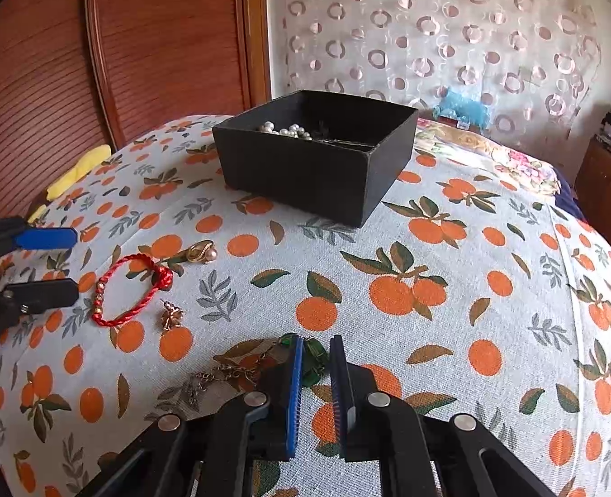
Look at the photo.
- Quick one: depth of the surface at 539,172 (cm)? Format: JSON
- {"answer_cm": 86.6}
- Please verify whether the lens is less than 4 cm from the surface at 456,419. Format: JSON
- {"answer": false}
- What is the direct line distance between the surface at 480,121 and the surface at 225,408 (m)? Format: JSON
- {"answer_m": 2.004}
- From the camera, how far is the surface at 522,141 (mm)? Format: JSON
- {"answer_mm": 1377}
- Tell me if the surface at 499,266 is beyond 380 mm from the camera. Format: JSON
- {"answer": false}
